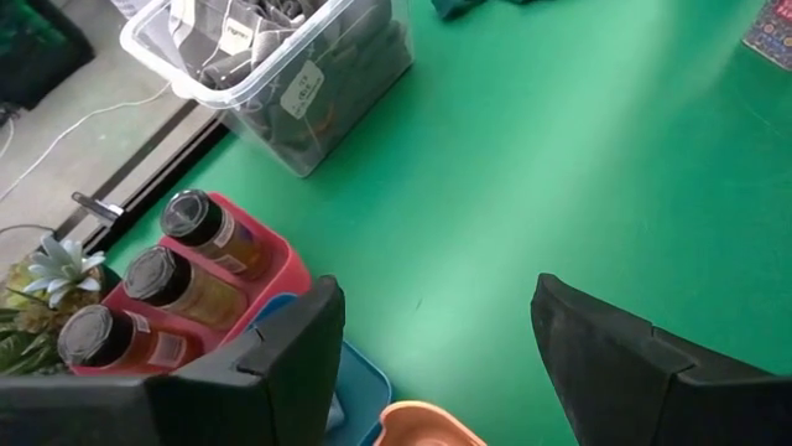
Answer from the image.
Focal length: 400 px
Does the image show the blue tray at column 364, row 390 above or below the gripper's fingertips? below
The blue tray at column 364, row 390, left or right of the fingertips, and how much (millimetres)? left: 41
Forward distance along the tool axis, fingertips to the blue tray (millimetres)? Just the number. 174
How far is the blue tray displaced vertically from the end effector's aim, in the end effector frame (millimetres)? down: 190
